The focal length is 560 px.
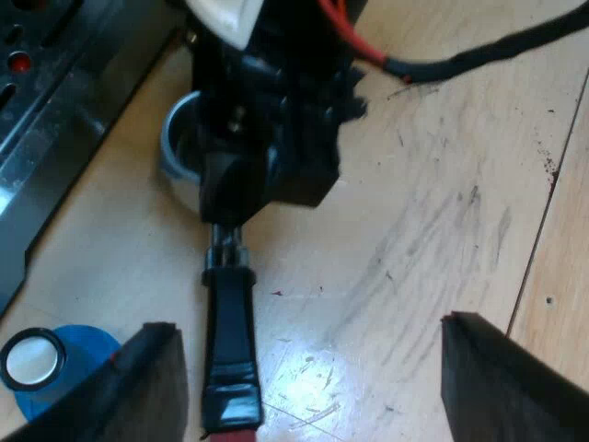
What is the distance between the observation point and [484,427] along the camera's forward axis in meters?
0.098

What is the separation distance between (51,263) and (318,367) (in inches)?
5.87

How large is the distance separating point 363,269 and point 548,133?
0.157m

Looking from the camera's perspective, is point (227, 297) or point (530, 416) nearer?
point (530, 416)

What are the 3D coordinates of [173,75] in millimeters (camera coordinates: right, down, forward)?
(-78, -97, 341)

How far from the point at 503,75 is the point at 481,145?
58 mm

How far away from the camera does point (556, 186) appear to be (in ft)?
1.143

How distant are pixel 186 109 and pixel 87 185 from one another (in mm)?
78

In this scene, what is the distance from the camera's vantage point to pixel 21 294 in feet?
0.932

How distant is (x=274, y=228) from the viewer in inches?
12.40

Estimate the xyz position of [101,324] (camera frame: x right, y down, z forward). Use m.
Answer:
(-0.101, 0.045, 0.284)

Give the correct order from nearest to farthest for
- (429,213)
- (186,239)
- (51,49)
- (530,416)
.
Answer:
(530,416) → (51,49) → (186,239) → (429,213)

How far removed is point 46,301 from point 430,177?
22.5 centimetres

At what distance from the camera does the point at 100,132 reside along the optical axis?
0.972 feet

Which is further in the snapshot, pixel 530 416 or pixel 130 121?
pixel 130 121

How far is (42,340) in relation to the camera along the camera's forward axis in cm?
21.3

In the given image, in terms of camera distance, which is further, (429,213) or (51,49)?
(429,213)

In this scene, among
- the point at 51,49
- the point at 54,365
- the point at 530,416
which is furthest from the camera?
the point at 51,49

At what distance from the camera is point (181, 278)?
29.8cm

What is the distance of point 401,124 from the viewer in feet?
1.148

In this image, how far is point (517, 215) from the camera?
0.338 meters

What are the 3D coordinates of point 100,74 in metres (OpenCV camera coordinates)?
(-0.099, -0.079, 0.277)

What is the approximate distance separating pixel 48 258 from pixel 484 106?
0.276 m
